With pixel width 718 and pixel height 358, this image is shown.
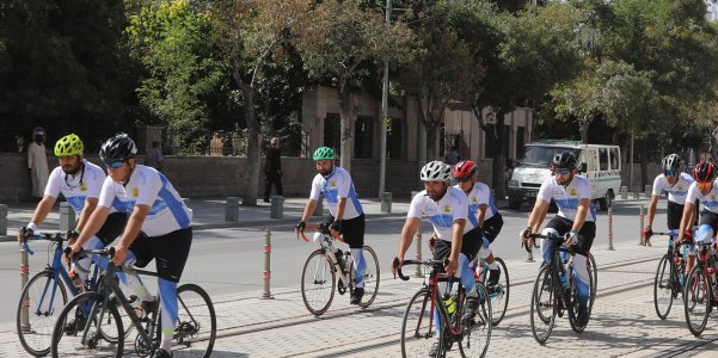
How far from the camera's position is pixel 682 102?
57.3 meters

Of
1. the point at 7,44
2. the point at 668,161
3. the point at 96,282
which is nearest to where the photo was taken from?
the point at 96,282

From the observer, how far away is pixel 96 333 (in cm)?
894

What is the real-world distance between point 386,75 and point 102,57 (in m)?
8.16

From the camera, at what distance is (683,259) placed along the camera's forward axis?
42.6 ft

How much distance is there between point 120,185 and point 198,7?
33.0 metres

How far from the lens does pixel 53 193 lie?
34.2 ft

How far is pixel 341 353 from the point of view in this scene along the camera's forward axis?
11.1 meters

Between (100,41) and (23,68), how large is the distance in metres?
2.83

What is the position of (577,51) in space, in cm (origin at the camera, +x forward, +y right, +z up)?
(4822, 801, 466)

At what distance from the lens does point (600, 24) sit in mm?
56180

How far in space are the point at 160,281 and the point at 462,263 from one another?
229 cm

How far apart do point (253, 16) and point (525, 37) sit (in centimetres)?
1471

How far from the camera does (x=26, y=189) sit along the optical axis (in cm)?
3368

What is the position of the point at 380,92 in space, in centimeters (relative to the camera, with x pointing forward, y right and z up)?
(4623, 76, 303)

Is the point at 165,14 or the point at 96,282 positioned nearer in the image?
the point at 96,282

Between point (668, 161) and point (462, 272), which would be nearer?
point (462, 272)

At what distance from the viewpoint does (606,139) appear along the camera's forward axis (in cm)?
6997

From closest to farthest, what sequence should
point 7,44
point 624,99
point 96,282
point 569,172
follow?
point 96,282
point 569,172
point 7,44
point 624,99

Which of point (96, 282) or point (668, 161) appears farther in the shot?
point (668, 161)

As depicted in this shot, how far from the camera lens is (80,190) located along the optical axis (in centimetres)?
1089

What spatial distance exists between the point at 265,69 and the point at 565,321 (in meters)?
30.1

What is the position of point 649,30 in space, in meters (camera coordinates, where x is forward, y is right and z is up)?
(56.07, 12.37, 6.34)
